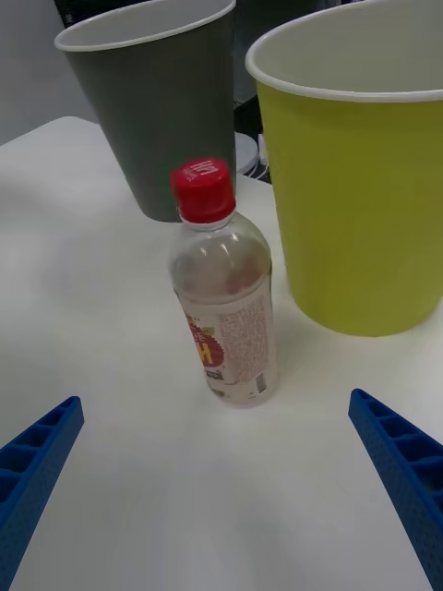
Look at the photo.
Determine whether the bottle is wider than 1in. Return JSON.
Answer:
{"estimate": true}
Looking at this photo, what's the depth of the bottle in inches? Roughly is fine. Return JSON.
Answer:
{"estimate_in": 8}
